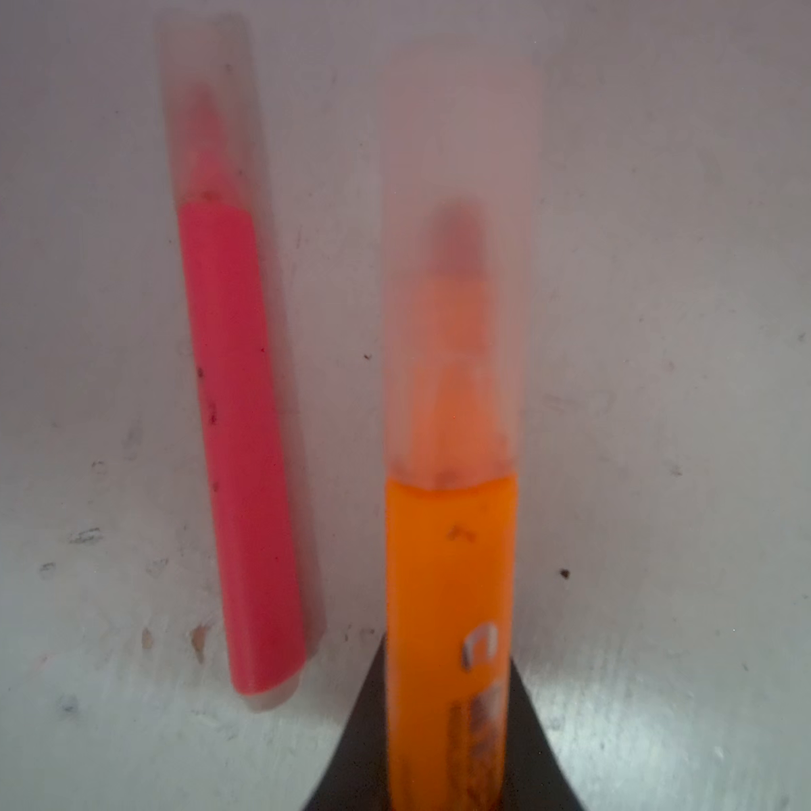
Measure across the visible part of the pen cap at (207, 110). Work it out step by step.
Real span ≈ 1.8 cm
Edge pixels: (164, 115), (251, 106)
Span in the image = √((251 - 164)² + (115 - 106)²) = 87 px
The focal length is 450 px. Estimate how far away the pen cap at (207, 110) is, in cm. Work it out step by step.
Distance = focal length × real span / span in the image = 450 × 1.8 / 87 = 9.3 cm
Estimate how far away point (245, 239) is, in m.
0.097
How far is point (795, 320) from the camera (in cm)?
10.1
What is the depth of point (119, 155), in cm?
10.3
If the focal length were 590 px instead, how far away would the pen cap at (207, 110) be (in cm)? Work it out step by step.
Distance = focal length × real span / span in the image = 590 × 1.8 / 87 = 12.2 cm
